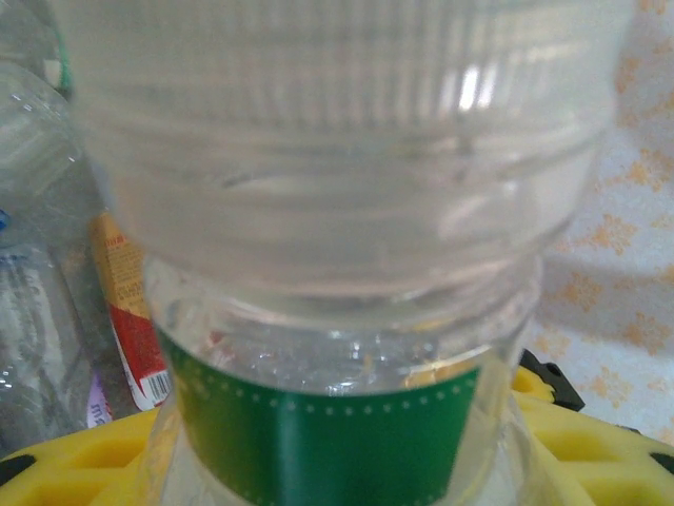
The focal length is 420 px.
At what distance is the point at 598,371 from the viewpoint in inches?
23.68

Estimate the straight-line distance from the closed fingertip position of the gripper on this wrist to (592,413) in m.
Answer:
0.677

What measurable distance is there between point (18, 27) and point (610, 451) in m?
0.374

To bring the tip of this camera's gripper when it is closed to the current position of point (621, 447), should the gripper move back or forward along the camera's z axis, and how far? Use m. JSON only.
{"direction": "back", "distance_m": 0.030}

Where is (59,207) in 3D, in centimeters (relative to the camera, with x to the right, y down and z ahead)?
(-20.1, -3.5, 30.3)

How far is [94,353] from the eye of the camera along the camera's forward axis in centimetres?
28.6

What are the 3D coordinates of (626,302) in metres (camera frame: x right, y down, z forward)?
(0.410, 0.067, 0.571)

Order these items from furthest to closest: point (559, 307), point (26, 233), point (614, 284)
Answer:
point (559, 307) → point (614, 284) → point (26, 233)

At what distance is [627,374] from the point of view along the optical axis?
57.8 centimetres

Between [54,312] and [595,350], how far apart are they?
0.669m

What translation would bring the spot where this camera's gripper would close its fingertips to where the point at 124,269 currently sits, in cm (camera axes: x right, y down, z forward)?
(-13.4, -2.5, 17.0)

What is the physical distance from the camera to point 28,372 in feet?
0.866

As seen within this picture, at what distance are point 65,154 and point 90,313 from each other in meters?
0.113

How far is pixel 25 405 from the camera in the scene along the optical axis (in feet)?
0.836

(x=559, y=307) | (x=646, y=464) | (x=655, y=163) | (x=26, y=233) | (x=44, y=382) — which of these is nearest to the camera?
(x=646, y=464)

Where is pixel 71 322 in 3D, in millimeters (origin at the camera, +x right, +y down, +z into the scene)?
(-182, 47, 286)

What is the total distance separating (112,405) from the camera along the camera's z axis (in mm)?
261

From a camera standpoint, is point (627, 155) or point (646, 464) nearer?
point (646, 464)

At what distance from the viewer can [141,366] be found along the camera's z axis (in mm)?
262

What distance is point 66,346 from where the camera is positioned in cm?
27.5

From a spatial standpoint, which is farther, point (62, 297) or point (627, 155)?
point (627, 155)

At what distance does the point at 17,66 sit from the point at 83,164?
0.085 m

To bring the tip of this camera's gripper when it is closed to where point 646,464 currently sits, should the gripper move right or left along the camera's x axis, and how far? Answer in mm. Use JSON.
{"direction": "right", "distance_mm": 44}

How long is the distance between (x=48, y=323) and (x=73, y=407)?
7.3 cm

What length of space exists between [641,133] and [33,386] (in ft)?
2.320

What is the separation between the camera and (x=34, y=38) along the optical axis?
10.91 inches

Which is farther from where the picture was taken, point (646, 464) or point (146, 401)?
point (146, 401)
